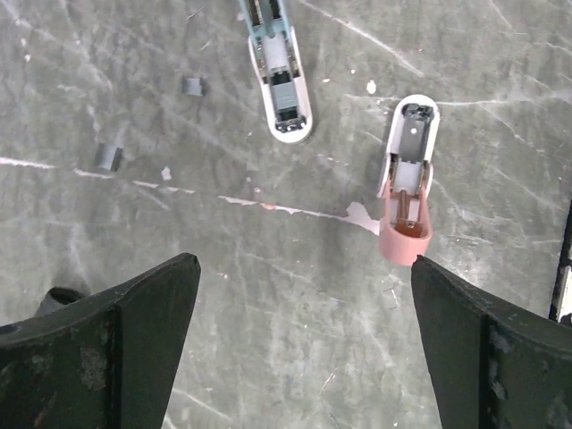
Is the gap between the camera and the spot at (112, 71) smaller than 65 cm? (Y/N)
Y.
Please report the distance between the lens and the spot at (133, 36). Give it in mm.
260 mm.
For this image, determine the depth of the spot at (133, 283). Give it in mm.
111 mm.
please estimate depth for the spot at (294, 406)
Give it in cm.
24.8 cm.
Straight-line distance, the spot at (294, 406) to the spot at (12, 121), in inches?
10.4 in.
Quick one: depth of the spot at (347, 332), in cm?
24.3 cm.
